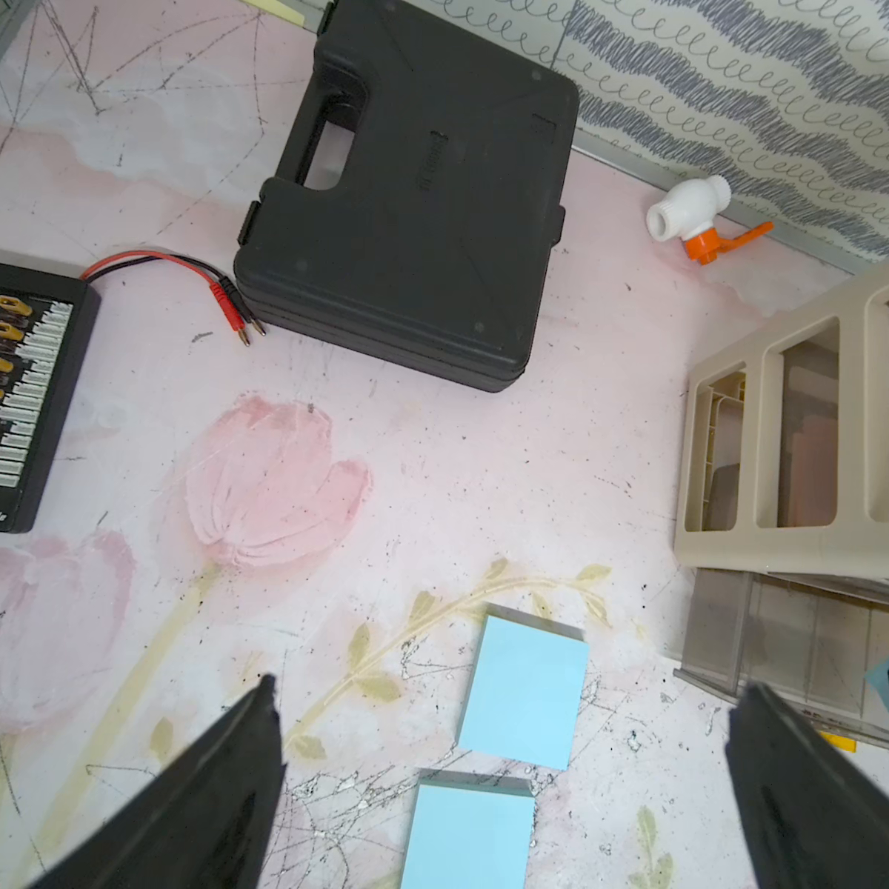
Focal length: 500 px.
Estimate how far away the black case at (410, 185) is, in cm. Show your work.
Real size ≈ 19.1 cm
Edges: (286, 145), (559, 234)
Size in the image = √((559 - 286)² + (234 - 145)²) = 287 px
Depth = focal length × real size / size in the image = 500 × 19.1 / 287 = 33.3 cm
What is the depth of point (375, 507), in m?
0.342
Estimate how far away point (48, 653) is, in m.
0.279
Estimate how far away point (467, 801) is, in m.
0.314
